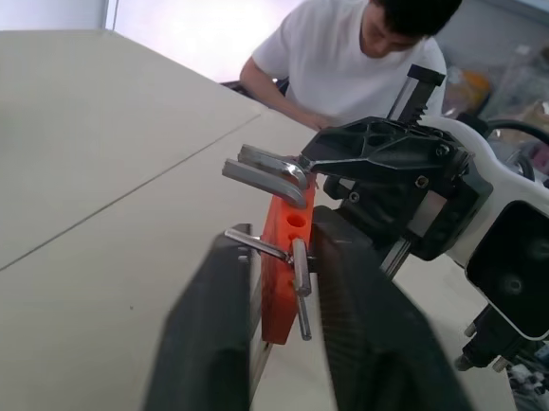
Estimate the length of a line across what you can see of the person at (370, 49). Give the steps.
True span ≈ 45.5 cm
Edge pixels: (249, 92), (444, 24)
Apparent span = sqrt((444 - 249)^2 + (92 - 24)^2) = 207 px
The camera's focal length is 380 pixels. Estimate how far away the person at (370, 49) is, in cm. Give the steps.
Depth = focal length * true span / apparent span = 380 * 45.5 / 207 = 83.5 cm
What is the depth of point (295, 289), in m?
0.087
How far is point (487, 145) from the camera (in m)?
0.163
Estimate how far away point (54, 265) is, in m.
0.260
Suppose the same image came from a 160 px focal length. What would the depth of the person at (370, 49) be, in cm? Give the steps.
Depth = focal length * true span / apparent span = 160 * 45.5 / 207 = 35.2 cm
